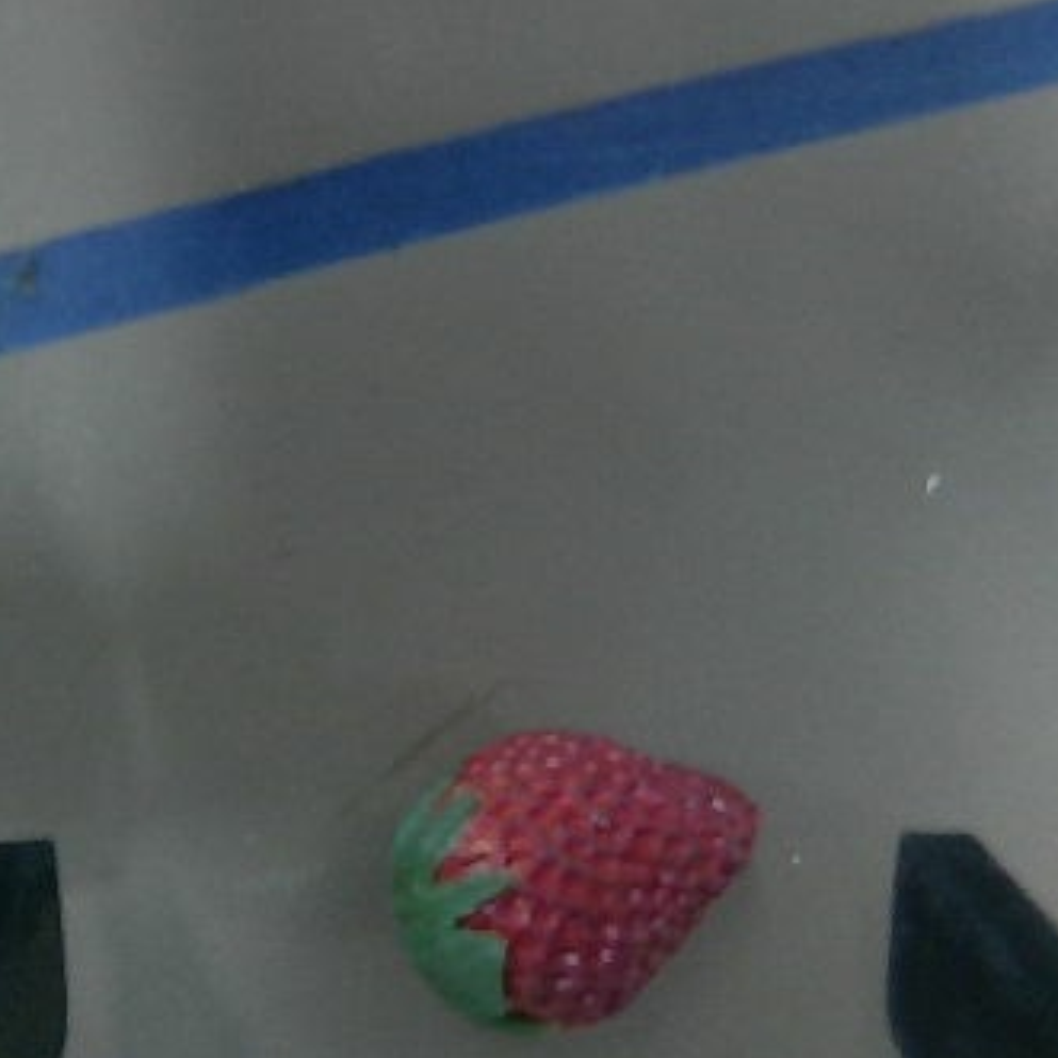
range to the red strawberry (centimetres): 15.1
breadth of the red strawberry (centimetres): 2.9
